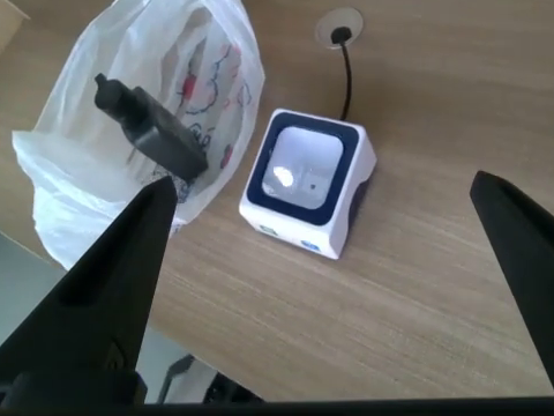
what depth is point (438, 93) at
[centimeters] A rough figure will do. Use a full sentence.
Point (438, 93) is at a depth of 39 cm.
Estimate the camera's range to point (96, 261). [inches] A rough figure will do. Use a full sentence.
Relative to the camera, point (96, 261) sits at a depth of 3 in.
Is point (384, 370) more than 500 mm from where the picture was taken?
No
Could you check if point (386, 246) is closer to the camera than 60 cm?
Yes
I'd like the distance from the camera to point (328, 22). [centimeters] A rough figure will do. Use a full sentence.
In this image, the depth of point (328, 22) is roughly 47 cm.
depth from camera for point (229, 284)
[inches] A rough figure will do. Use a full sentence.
The distance between the lens and point (229, 284) is 16 in.
